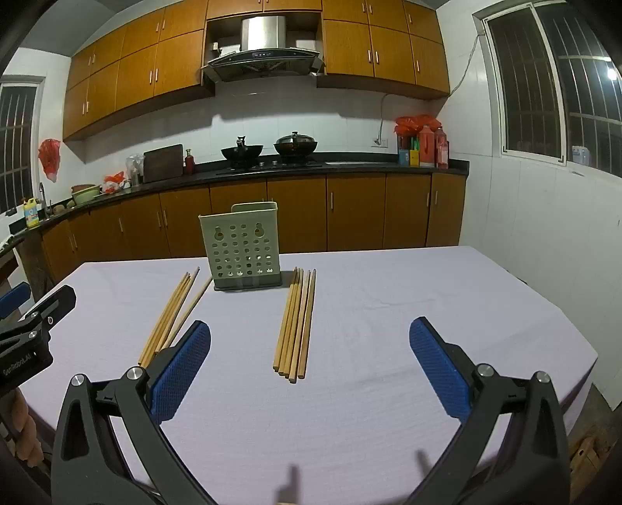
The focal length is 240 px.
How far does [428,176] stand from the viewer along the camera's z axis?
1587 millimetres

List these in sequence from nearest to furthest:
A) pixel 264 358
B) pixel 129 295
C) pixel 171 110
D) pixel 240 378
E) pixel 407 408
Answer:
pixel 407 408 < pixel 240 378 < pixel 264 358 < pixel 129 295 < pixel 171 110

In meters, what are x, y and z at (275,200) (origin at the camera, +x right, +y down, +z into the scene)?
(-0.231, -0.340, 1.524)

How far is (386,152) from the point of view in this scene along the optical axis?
6.700 feet

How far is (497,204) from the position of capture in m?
1.313

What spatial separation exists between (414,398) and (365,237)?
1.552 metres

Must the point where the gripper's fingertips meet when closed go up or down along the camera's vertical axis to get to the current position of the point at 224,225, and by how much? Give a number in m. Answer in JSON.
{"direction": "up", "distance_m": 0.082}

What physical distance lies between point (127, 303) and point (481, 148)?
2155 millimetres

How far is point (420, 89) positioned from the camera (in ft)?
5.153

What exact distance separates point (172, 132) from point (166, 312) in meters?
2.076

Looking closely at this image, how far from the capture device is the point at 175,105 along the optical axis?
1.608m

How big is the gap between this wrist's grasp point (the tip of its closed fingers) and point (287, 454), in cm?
14.8

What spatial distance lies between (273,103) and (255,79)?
303mm

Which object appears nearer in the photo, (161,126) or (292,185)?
(292,185)

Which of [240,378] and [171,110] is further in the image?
[171,110]

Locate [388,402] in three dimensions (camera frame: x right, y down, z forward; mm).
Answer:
(81, 156, 206)

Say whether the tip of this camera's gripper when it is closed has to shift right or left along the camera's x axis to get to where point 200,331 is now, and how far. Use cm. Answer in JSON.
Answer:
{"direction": "left", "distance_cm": 5.1}

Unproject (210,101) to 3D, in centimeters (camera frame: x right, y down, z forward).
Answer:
(-88.3, -133.5, 167.0)

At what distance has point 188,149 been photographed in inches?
69.56

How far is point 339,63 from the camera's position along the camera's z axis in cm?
137.1

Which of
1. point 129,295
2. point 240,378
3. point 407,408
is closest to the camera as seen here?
point 407,408

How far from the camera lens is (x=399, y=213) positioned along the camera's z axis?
65.62 inches

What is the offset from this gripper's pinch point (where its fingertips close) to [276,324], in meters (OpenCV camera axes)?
(-0.051, 0.068, 0.211)

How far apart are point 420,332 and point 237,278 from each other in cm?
37.6

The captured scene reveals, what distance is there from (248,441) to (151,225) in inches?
67.94

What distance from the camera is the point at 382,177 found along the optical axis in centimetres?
155.6
